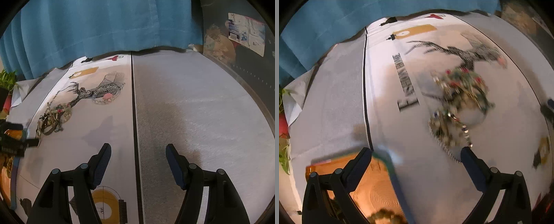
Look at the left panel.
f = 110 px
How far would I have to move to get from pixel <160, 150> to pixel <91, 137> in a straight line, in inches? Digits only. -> 4.2
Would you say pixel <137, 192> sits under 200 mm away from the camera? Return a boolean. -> True
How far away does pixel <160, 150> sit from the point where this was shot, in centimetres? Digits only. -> 13.2
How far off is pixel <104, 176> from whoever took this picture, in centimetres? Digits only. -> 11.3
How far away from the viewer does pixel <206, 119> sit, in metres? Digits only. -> 0.153
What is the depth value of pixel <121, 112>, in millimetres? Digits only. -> 182
